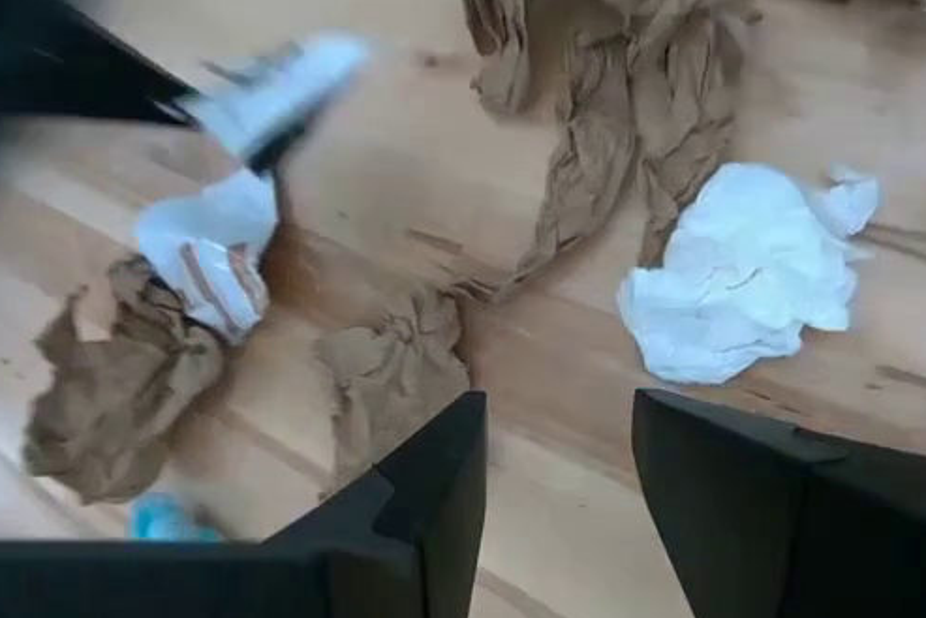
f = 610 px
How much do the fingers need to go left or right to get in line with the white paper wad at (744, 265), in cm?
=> 6.0 cm right, more or less.
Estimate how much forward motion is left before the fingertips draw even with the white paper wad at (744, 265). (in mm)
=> Approx. 76 mm.
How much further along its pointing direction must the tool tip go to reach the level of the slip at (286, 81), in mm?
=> Roughly 99 mm.
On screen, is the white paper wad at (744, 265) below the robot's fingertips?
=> No.
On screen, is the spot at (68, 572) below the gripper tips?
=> Yes.
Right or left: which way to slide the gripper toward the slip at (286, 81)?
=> Hmm, left.
